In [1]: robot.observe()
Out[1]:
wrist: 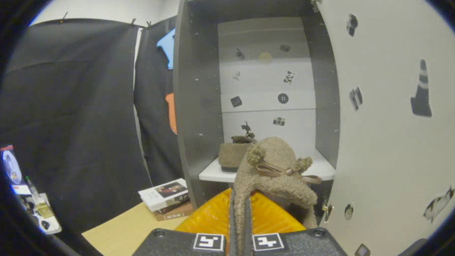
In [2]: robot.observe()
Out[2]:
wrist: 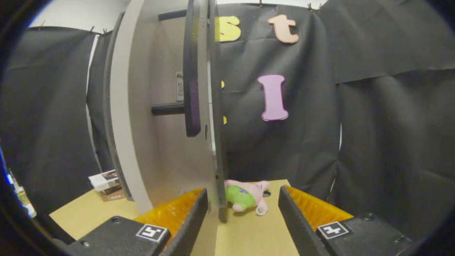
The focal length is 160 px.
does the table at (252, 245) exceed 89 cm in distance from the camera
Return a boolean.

False

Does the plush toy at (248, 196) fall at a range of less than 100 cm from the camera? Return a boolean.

True

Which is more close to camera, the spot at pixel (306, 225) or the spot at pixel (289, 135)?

The spot at pixel (306, 225)

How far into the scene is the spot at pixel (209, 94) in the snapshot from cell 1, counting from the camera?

52.5 cm

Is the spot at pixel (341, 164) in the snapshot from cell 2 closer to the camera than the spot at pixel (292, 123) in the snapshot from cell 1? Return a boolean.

False

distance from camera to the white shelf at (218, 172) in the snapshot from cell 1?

43.4 cm

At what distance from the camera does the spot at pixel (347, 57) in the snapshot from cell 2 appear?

67.2 cm

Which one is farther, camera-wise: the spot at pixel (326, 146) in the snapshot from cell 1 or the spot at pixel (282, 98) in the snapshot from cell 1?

The spot at pixel (282, 98) in the snapshot from cell 1

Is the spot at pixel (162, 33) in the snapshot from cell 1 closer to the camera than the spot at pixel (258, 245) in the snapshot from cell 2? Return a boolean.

False

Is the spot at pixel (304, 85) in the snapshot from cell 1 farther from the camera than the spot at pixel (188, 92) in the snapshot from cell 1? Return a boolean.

True

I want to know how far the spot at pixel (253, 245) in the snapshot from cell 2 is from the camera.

39.4 cm

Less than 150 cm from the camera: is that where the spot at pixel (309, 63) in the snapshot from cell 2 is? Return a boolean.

True

